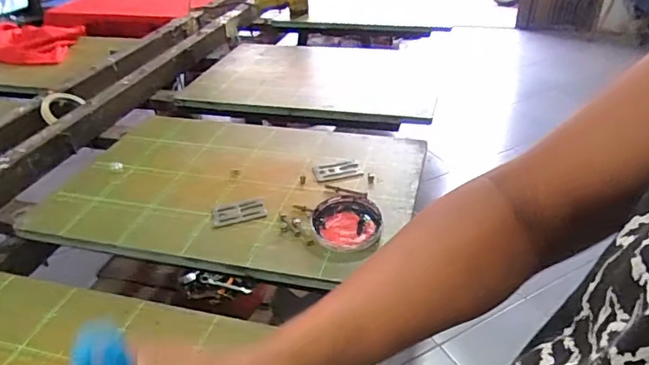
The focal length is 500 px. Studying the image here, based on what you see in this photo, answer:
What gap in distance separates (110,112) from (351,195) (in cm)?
65.2

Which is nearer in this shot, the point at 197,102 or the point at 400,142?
the point at 400,142

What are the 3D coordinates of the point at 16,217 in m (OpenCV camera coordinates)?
(-0.501, 0.057, 0.818)

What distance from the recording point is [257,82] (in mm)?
1197

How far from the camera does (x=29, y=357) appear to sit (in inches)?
22.16

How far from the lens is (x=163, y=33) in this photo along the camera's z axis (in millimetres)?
1502

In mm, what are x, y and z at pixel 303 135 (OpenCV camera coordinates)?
(-41, -92, 973)

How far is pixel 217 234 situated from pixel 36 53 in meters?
1.011

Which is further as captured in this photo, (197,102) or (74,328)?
(197,102)

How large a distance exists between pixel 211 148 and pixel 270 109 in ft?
0.749

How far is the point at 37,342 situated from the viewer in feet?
1.911

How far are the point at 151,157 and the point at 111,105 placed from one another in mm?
306

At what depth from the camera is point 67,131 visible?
3.160 feet

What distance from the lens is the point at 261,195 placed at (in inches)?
32.81

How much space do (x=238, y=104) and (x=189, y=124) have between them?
139 millimetres

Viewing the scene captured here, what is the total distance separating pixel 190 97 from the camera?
3.799 ft

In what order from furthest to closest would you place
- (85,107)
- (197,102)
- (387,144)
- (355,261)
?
(197,102)
(85,107)
(387,144)
(355,261)

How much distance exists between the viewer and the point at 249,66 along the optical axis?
1.298 metres

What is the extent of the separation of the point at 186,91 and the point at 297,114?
27.0 centimetres

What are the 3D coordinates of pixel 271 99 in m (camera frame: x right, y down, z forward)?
(-0.120, -0.190, 1.148)

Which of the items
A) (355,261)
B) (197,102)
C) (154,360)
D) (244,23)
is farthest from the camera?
(244,23)

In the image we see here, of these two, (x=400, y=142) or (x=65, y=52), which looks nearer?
(x=400, y=142)

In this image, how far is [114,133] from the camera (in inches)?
41.53
